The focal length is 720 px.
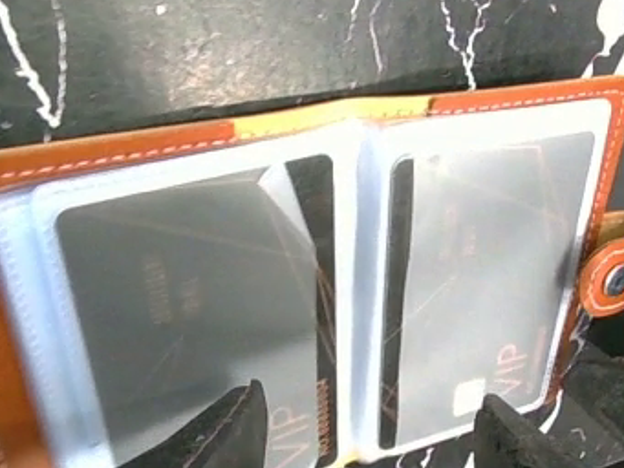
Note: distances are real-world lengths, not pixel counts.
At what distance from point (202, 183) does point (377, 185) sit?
0.125 ft

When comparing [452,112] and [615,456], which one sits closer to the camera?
[452,112]

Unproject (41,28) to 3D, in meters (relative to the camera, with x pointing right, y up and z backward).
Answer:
(-0.042, 0.032, -0.121)

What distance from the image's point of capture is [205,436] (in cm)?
11.4

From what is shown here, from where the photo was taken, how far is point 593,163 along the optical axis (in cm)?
17.0

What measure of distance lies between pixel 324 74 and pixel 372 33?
1.3 centimetres

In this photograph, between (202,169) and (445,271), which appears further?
(445,271)

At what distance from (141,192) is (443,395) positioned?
10.2cm

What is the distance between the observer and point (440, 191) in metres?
0.16

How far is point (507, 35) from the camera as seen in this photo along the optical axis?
0.17 meters

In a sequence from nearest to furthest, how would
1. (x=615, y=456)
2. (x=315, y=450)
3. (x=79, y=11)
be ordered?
(x=79, y=11) → (x=315, y=450) → (x=615, y=456)

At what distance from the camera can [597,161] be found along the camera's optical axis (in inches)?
6.73

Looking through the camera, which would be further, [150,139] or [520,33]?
[520,33]

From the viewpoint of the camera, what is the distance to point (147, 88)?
13.3cm

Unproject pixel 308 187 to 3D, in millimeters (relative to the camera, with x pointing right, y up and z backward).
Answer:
(0, 9, -145)

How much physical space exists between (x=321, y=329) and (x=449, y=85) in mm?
62

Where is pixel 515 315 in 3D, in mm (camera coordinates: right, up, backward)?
(53, -21, -184)

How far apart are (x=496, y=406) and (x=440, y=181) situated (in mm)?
51

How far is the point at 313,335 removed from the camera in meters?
0.16

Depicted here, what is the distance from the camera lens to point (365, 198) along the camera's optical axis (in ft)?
0.50

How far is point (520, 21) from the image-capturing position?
0.542 ft

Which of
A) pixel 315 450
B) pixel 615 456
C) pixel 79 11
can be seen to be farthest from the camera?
pixel 615 456
